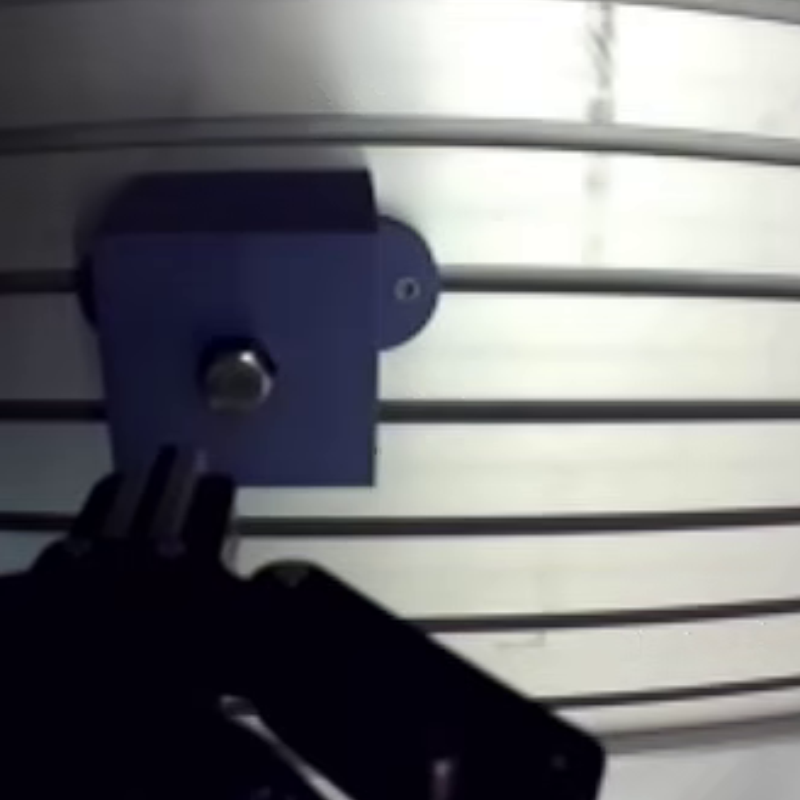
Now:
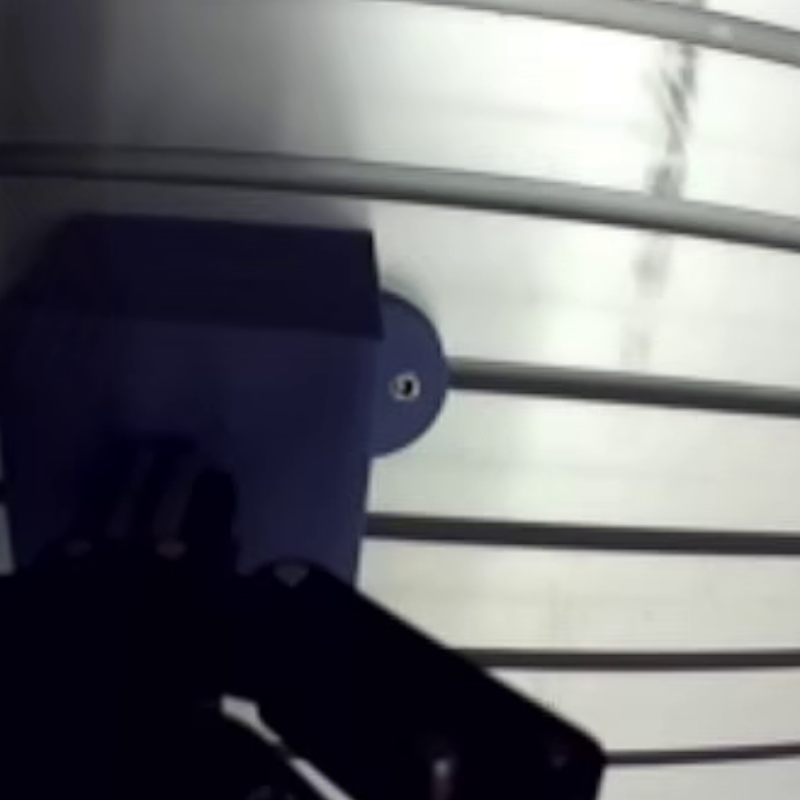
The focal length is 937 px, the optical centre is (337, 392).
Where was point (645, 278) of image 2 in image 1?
[594, 190]
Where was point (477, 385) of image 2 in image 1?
[465, 287]
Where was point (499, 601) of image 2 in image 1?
[503, 472]
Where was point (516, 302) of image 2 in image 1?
[490, 217]
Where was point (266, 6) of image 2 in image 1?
[266, 3]
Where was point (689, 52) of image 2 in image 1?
[607, 8]
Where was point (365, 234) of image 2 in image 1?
[363, 172]
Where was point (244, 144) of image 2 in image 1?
[263, 110]
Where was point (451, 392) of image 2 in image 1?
[443, 294]
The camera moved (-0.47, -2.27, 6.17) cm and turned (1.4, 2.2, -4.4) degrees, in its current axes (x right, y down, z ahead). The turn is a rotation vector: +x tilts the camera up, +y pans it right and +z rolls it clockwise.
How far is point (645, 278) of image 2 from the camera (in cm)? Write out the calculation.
Match in image 1: (594, 190)
Lens distortion: too large to triangulate
Depth ≈ 23.5 cm
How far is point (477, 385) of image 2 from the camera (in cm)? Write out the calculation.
Match in image 1: (465, 287)
Lens distortion: small
With the camera's turn undone = (465, 287) rotated by (-1.4, -2.2, 4.4) degrees = (435, 319)
Parallax in y = 319 - 385 = -66 px
Pixels from centre = 319 - 392 = -73 px
Depth = (focal length * move down - pixels from centre * move ahead) / parallax = (937 * (-2.27) - (-73) * 6.17) / (-66) = (-2126.99 - (-450.41)) / (-66) = -1676.58 / (-66) = 25.4 cm
